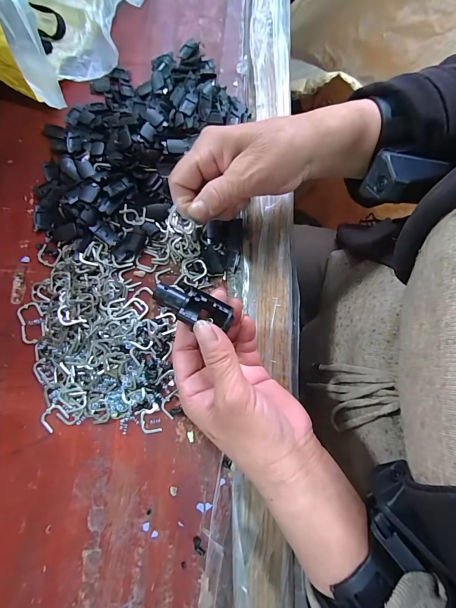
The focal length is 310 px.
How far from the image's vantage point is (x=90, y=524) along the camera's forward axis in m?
0.238

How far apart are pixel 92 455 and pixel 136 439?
37 millimetres

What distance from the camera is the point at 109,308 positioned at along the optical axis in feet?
0.884

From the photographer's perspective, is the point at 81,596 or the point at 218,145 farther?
the point at 81,596

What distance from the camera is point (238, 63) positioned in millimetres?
339

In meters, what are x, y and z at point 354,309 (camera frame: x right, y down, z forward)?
(0.115, 0.006, 0.281)

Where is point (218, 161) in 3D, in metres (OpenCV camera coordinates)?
(-0.006, -0.095, 0.211)

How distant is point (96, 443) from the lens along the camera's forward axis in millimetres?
252

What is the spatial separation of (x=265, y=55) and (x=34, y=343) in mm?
357

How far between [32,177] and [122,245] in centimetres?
11.9

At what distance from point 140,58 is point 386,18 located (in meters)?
0.385

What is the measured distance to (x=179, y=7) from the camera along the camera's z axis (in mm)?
352

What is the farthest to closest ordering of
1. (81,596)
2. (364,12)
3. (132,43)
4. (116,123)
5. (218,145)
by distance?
(364,12), (132,43), (116,123), (81,596), (218,145)

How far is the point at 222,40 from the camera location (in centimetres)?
34.6

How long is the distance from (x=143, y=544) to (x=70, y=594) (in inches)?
2.37

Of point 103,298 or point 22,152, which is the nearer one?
point 103,298

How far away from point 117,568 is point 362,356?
25.0cm

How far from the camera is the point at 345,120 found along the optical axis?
0.719 ft

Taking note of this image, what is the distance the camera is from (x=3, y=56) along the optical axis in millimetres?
258

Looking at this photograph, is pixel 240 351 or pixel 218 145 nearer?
pixel 218 145

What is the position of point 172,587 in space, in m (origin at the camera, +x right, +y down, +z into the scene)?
(-0.041, 0.212, 0.229)

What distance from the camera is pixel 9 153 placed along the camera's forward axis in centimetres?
30.4

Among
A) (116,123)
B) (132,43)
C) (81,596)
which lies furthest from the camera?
(132,43)
